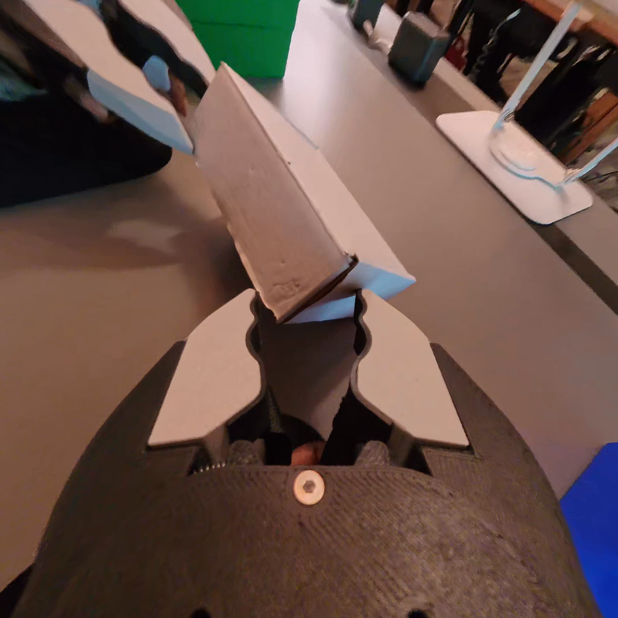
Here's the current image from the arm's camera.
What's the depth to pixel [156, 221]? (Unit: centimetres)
Maybe 21.7 cm.
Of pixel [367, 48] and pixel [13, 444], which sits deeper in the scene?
I think pixel [367, 48].
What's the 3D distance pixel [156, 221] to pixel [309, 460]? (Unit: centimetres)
roughly 21.8 cm
